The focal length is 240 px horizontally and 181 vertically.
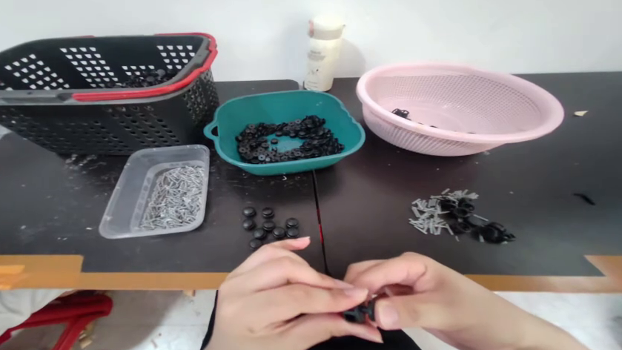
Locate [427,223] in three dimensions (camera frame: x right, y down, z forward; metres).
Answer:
(0.149, 0.083, 0.348)

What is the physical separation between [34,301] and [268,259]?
2.279ft

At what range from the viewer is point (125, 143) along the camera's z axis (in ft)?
1.125

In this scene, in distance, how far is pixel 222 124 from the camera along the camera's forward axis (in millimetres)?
356

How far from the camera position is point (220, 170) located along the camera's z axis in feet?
1.239

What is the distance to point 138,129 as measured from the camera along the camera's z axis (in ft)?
1.010

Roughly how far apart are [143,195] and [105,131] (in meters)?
0.144

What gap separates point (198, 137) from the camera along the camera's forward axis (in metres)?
0.364

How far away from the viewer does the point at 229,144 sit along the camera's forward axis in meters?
0.363

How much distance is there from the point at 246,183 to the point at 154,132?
17.3 cm

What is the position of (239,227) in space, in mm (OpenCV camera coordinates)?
(-100, 94, 321)

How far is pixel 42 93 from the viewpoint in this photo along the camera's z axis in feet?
0.709

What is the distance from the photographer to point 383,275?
186 millimetres

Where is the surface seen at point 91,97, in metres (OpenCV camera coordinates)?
(-0.254, -0.118, 0.229)

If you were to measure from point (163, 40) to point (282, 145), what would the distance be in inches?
12.85

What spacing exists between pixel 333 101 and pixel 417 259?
31.5cm

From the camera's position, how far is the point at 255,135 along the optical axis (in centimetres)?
42.3
